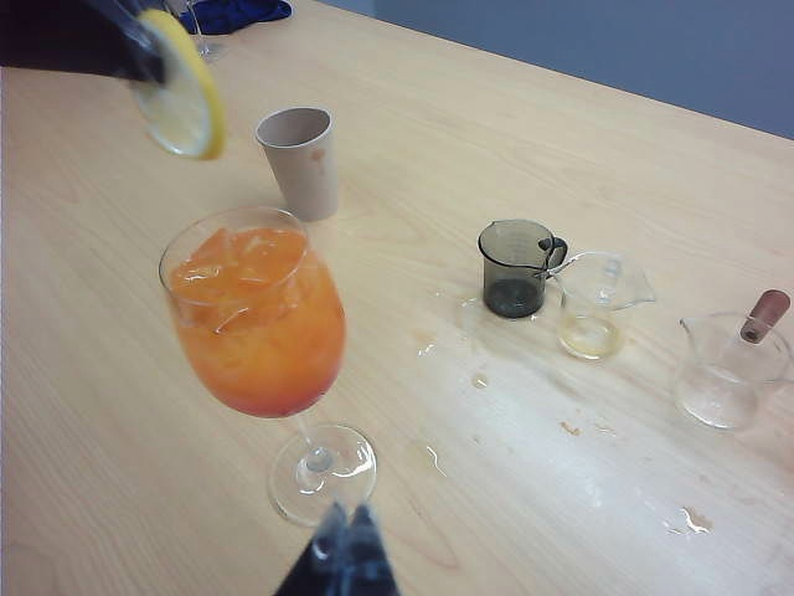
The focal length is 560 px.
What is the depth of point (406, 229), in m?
0.564
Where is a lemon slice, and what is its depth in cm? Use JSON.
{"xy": [182, 111], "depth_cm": 20.4}
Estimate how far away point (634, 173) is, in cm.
59.8
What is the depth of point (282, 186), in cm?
56.3
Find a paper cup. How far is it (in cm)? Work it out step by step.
Pixel: (304, 180)
Edges: (292, 107), (301, 218)
Size in the image = √((301 - 292)² + (218 - 107)²) = 111 px
Physical size ≈ 10.9 cm
Depth = focal length × physical size / size in the image = 560 × 10.9 / 111 = 55.0 cm
